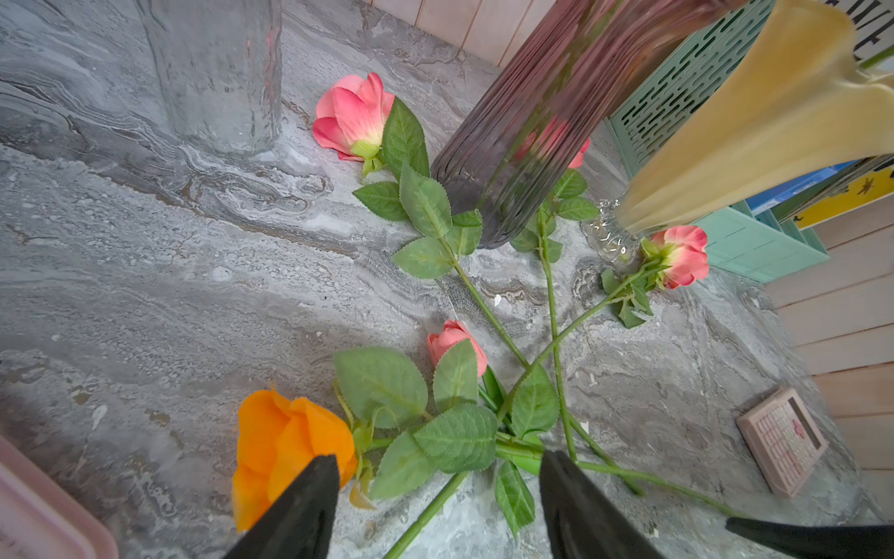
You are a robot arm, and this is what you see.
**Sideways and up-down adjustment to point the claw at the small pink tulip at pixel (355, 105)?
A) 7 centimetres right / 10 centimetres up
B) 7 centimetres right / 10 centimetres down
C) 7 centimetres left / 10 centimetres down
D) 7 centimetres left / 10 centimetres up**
D

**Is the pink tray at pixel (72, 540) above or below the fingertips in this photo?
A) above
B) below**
B

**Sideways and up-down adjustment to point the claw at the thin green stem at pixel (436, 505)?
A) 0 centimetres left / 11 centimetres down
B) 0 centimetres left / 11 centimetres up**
A

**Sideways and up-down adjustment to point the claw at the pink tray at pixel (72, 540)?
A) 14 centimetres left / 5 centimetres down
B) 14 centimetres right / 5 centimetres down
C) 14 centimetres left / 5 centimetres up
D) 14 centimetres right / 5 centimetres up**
A

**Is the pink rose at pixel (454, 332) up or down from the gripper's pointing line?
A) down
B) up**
A

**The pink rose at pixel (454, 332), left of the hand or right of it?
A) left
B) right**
B

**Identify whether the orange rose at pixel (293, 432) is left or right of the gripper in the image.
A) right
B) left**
B

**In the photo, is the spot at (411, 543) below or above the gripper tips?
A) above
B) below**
B

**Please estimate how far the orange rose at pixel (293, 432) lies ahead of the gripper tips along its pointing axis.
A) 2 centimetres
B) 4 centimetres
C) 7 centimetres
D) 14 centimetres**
B

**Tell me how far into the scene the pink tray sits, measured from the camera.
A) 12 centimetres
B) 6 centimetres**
A

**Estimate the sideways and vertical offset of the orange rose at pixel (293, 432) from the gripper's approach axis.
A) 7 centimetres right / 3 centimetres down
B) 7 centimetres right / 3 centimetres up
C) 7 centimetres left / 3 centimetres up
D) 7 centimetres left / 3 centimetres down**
D

